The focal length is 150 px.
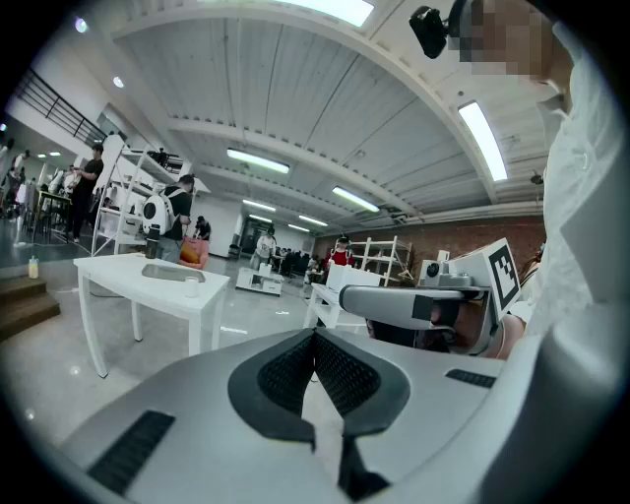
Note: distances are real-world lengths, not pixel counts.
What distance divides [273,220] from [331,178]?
117.26 inches

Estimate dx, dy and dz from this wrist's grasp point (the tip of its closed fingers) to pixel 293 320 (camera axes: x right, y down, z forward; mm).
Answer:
(-349, 1048, 2218)

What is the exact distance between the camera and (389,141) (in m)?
1.73

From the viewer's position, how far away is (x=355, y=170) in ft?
8.91

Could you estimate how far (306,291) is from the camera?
4362 millimetres

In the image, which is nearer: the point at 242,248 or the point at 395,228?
the point at 395,228

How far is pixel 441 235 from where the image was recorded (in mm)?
2818

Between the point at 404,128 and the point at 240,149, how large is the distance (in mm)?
3071

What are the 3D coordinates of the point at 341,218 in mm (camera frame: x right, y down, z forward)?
(986, -1331, 5416)

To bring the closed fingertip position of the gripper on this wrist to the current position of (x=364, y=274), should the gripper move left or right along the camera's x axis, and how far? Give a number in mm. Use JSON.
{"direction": "right", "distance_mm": 486}

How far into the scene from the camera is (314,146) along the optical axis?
89.64 inches

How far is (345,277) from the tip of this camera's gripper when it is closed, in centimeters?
129.8

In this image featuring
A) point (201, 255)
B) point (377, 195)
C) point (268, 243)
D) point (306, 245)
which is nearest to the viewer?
point (201, 255)

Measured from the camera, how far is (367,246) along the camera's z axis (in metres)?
4.18

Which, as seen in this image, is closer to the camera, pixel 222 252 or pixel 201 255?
pixel 201 255

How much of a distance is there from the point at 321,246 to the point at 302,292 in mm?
2297

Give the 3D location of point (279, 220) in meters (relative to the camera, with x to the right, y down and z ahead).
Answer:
(-1.335, -1.235, 5.459)

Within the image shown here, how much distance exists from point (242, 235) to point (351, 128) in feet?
16.24

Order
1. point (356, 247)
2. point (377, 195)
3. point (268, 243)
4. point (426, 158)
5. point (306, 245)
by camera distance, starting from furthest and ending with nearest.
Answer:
1. point (306, 245)
2. point (356, 247)
3. point (268, 243)
4. point (377, 195)
5. point (426, 158)

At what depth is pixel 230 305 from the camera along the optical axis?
2189 millimetres

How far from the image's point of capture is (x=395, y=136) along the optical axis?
1.61 m

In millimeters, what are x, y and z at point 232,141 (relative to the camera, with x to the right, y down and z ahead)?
(-1656, -2286, 2380)

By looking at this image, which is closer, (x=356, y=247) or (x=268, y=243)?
(x=268, y=243)

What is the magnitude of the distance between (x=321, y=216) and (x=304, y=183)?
187.8 centimetres

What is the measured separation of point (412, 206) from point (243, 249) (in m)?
5.68

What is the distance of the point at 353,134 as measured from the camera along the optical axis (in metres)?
1.81

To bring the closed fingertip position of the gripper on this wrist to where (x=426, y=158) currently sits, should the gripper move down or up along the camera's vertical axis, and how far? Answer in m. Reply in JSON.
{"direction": "up", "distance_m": 1.536}
